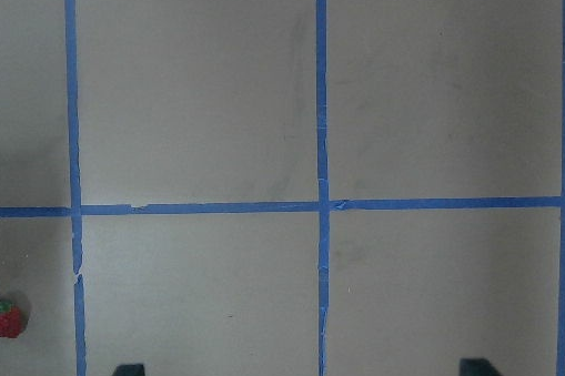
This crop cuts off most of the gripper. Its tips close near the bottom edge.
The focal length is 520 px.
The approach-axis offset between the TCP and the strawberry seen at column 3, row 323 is 12.3 inches.
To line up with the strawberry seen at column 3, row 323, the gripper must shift left.
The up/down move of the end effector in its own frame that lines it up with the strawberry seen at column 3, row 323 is 4.0 inches down.
